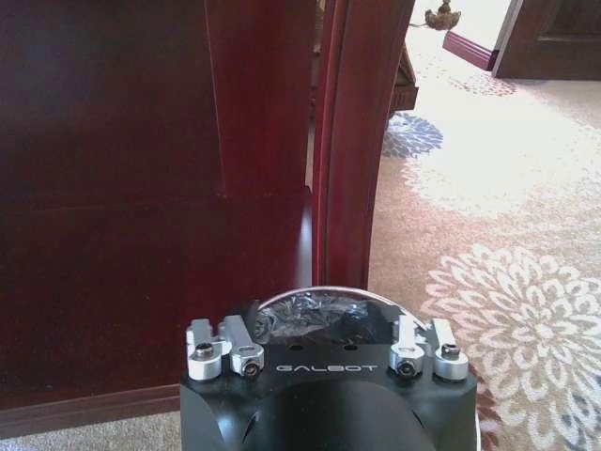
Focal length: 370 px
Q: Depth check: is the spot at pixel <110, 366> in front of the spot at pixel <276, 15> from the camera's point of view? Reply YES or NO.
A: YES
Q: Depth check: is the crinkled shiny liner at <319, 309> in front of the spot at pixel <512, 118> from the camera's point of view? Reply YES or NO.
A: YES
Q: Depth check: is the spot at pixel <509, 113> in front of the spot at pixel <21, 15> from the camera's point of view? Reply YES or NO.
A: NO
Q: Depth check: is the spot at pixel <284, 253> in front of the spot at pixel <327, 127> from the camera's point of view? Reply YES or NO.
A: NO
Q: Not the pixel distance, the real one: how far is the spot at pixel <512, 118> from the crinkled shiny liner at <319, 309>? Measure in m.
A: 1.375
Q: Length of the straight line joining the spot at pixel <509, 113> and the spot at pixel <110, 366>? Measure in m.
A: 1.573
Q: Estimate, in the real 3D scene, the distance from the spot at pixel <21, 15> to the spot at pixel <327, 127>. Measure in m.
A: 0.543
